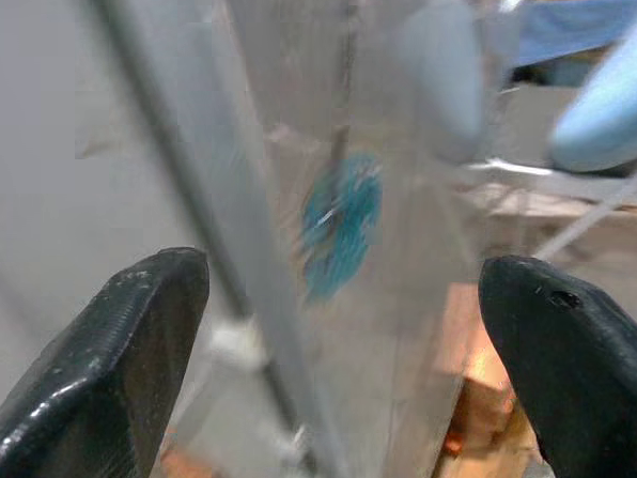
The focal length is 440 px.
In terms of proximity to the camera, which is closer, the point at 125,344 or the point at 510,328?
the point at 125,344

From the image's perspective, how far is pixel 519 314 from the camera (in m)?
0.084

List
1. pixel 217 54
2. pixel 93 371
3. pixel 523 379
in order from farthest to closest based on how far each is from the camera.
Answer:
pixel 217 54
pixel 523 379
pixel 93 371

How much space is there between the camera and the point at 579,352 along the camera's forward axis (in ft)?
0.222

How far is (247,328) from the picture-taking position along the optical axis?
0.225m

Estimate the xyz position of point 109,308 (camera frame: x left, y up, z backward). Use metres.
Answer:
(0.032, -0.011, -0.067)

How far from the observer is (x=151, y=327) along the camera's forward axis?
6.9cm

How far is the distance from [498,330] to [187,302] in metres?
0.066

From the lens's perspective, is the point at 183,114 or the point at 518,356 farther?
the point at 183,114

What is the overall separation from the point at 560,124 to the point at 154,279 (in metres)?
0.829

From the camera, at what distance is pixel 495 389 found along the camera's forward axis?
27.12 inches

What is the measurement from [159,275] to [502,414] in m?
0.786

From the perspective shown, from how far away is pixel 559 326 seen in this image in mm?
72

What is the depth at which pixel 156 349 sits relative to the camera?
2.80 inches

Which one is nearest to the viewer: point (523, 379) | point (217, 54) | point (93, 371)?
point (93, 371)

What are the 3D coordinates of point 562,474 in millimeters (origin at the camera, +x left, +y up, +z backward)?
(-41, -39, -72)

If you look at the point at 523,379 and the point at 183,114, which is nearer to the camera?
the point at 523,379

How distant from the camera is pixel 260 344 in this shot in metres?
0.232

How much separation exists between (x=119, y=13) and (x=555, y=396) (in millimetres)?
160

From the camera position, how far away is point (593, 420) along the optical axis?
0.213 ft

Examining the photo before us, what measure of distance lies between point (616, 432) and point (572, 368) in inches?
0.43

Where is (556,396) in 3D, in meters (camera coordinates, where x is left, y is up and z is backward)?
(-0.041, -0.027, -0.074)

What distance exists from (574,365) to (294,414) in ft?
0.779
